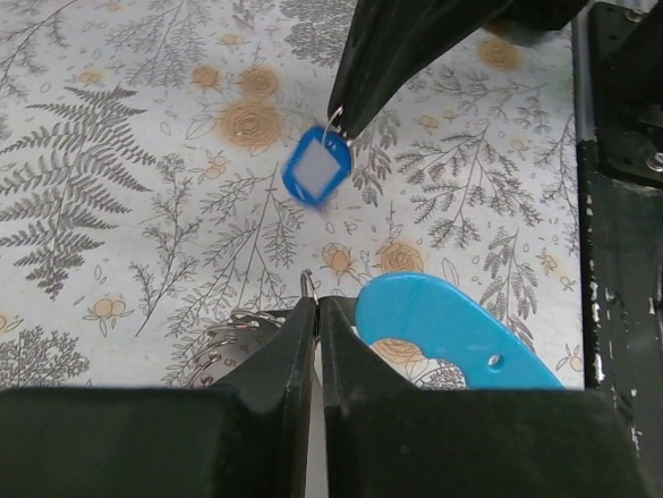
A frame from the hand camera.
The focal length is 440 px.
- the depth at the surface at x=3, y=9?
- 13.0 inches
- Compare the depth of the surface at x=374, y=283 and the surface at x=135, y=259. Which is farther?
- the surface at x=135, y=259
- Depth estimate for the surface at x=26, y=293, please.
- 9.2 inches
